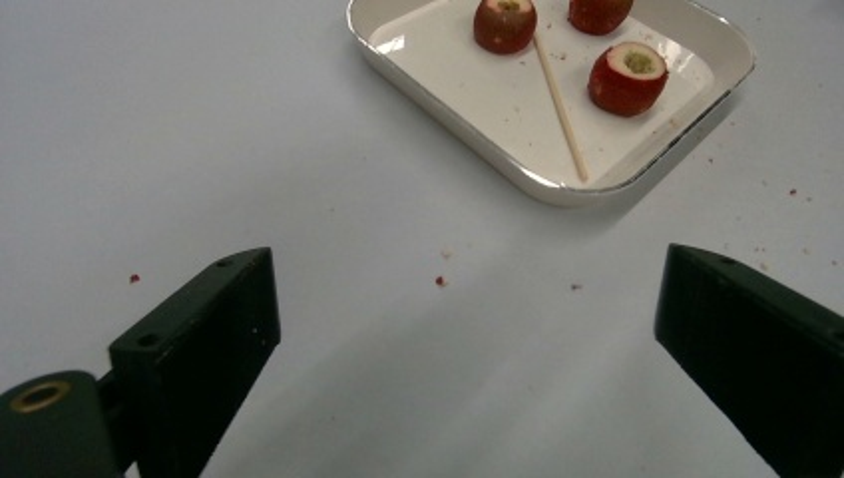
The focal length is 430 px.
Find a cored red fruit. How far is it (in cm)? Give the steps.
Position in the image: (628, 78)
Edges: (611, 110), (644, 45)
Size in the image = √((644 - 611)² + (110 - 45)²) = 73 px
Actual size ≈ 3.2 cm
Distance = focal length × actual size / size in the image = 430 × 3.2 / 73 = 18.8 cm
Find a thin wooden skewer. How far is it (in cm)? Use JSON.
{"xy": [538, 42], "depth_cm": 21.2}
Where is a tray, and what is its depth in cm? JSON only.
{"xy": [478, 88], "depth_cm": 19.5}
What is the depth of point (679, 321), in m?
0.09
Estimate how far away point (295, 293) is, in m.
0.14
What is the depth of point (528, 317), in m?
0.14
